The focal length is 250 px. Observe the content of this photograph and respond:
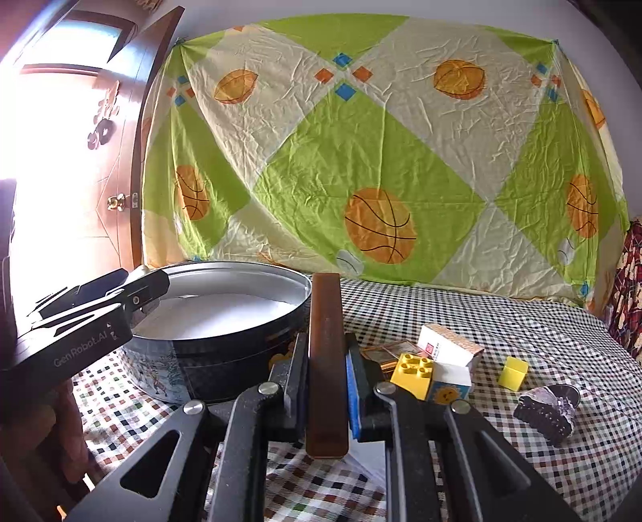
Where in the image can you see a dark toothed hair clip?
(546, 414)

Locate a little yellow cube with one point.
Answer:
(514, 374)

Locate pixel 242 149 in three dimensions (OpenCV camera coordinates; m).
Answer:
(-0.202, -0.316, 0.533)

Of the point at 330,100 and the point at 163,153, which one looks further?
the point at 163,153

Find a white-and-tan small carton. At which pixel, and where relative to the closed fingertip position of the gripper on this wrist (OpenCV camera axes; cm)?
(450, 347), offset (13.0, 3.8, 9.7)

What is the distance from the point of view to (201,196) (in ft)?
1.961

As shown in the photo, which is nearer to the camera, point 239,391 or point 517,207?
point 239,391

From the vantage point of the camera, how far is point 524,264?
0.425m

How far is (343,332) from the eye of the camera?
112 millimetres

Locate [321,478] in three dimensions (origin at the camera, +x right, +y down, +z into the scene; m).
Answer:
(-0.002, 0.132, 0.122)

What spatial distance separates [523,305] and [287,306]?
49.4 cm

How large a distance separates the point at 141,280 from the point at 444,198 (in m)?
0.517

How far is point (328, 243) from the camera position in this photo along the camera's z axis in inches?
21.97

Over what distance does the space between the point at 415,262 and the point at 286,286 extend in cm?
28.9

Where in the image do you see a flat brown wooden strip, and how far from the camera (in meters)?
(326, 361), 0.099 meters

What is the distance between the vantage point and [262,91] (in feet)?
1.568

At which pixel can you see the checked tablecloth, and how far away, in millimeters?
(522, 321), 348 millimeters

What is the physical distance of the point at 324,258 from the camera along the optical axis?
1.907ft

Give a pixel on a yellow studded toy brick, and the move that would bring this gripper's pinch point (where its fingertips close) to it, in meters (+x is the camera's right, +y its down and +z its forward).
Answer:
(413, 376), offset (0.072, 0.044, 0.051)

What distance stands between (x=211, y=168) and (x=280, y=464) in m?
0.673

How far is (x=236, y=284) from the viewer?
0.411 meters

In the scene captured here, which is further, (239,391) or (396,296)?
(396,296)

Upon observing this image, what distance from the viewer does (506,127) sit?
0.361 metres
